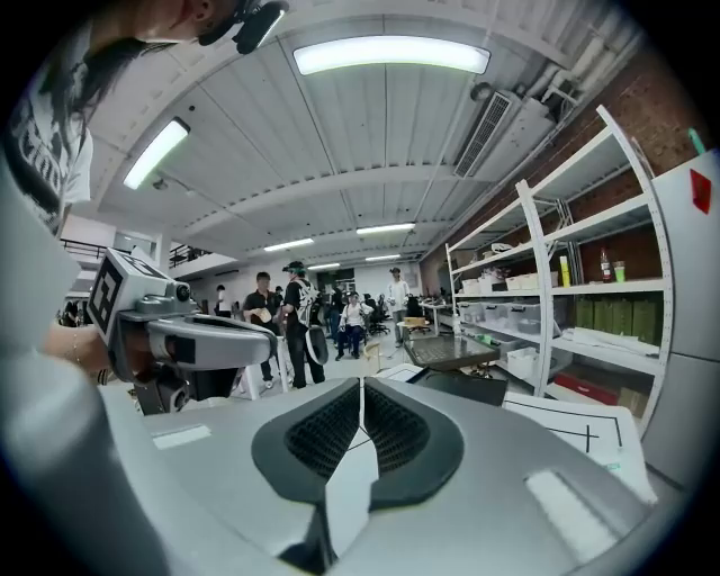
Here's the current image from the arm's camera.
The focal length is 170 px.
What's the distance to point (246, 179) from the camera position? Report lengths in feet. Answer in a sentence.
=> Point (246, 179) has a depth from the camera of 6.1 ft.
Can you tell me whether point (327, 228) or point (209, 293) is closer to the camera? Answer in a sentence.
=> Looking at point (327, 228) and point (209, 293), the camera sits closer to point (327, 228).
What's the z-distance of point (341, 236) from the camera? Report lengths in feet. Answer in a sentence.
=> The distance between the lens and point (341, 236) is 14.0 ft.
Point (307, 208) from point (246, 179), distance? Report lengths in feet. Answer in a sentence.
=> Taking depth into account, point (307, 208) and point (246, 179) are 4.0 ft apart.
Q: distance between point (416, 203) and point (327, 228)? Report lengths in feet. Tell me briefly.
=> Straight-line distance, point (416, 203) to point (327, 228): 6.9 ft.
